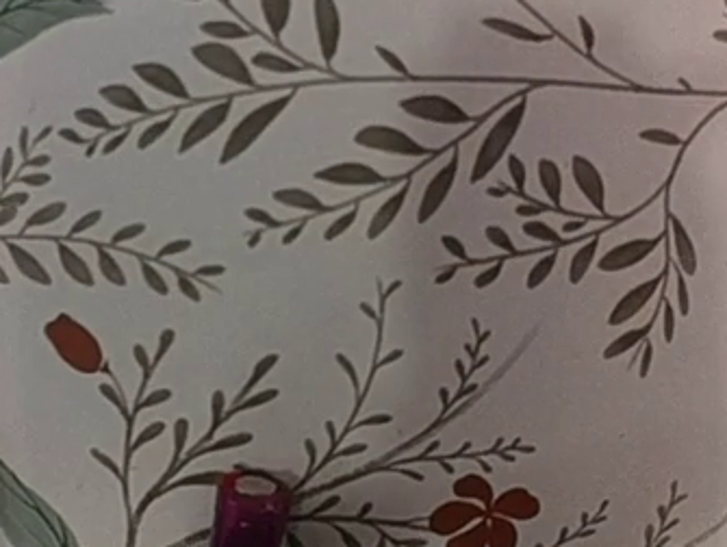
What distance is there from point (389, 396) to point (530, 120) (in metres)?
0.042

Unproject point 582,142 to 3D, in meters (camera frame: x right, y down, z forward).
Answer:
(0.030, -0.017, 0.096)

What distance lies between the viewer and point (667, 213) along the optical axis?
97 millimetres

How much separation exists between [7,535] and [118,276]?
0.048 metres

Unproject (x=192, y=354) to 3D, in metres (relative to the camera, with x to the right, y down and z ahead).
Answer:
(-0.023, 0.011, 0.100)

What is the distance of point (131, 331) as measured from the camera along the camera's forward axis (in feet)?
0.326

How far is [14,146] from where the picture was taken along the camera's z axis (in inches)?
3.77

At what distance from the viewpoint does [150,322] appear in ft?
0.326

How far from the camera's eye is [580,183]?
0.097 metres

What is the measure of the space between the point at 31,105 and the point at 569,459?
92 mm

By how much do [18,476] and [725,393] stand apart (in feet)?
0.351

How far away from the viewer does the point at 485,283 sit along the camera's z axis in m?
0.098

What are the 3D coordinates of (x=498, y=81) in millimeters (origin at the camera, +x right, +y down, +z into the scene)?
(18, -25, 95)

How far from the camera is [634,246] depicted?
0.321 feet

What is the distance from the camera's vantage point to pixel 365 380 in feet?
0.329

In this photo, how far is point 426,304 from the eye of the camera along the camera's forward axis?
9.9cm

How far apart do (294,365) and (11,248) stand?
0.144 feet

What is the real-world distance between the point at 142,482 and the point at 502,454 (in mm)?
52
